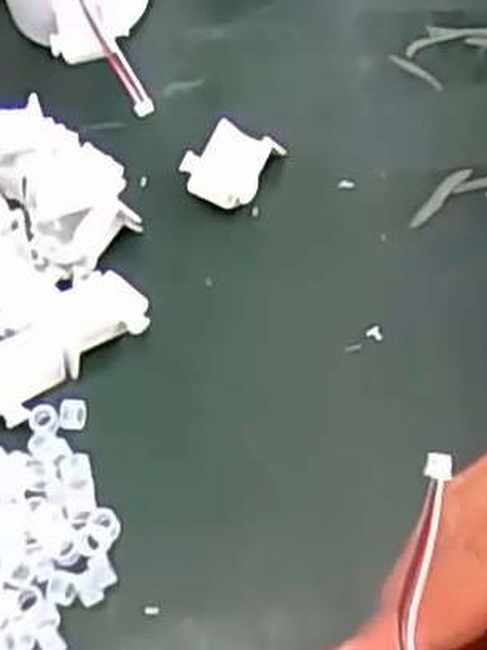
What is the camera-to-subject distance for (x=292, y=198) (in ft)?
1.185

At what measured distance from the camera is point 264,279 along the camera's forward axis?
346mm

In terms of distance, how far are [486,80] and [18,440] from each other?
8.42 inches

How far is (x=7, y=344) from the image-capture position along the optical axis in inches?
13.28

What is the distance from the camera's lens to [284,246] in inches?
13.89

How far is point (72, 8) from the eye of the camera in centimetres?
38.5

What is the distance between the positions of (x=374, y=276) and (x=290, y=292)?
0.093 ft

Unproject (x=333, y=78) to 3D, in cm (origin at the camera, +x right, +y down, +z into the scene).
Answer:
(3.5, -9.4, 38.8)

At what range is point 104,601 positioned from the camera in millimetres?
293

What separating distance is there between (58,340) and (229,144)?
92 mm

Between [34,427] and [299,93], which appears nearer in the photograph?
[34,427]

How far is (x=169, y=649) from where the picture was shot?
284mm

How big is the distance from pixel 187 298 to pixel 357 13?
14.2 cm

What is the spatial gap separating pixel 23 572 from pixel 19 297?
9.2 cm

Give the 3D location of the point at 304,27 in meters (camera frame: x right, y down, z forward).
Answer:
(0.024, -0.117, 0.397)

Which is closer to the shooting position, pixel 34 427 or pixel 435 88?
pixel 34 427

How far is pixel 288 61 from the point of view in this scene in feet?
1.287

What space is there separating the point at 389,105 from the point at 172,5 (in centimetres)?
11.1

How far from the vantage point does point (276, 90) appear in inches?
15.23

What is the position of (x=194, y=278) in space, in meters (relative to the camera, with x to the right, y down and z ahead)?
(-0.016, -0.016, 0.348)

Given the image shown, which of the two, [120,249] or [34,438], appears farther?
[120,249]
